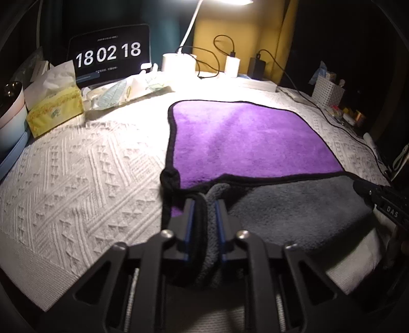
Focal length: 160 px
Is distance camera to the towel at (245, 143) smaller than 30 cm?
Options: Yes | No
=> Yes
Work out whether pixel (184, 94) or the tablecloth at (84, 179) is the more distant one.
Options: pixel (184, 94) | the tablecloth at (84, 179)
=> pixel (184, 94)
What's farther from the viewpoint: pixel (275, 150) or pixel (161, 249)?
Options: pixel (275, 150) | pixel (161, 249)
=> pixel (275, 150)
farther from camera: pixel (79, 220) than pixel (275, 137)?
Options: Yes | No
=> No
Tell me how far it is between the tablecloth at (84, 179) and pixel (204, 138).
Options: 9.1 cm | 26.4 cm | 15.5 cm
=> 15.5 cm
